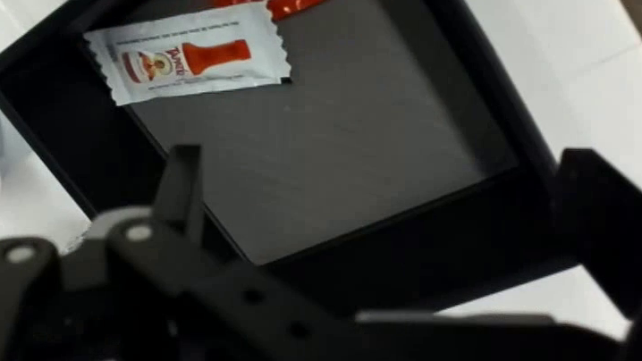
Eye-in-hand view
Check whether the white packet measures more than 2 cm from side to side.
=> Yep
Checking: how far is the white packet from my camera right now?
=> 27.3 cm
